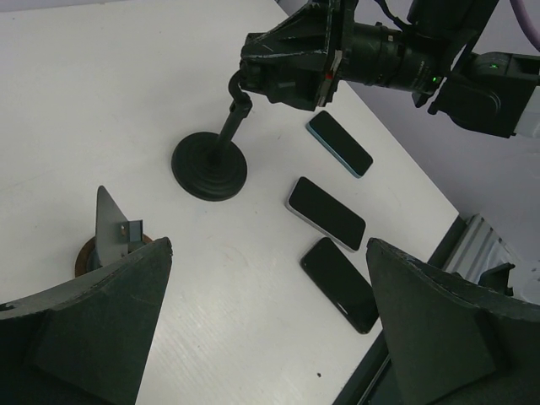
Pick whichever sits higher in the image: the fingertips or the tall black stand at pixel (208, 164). the tall black stand at pixel (208, 164)
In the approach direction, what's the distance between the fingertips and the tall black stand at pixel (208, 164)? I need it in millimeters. 267 millimeters
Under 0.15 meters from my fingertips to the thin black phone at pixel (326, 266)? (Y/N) N
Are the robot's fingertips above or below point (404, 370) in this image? above
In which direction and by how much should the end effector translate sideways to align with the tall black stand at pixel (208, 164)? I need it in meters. left by 0.089 meters
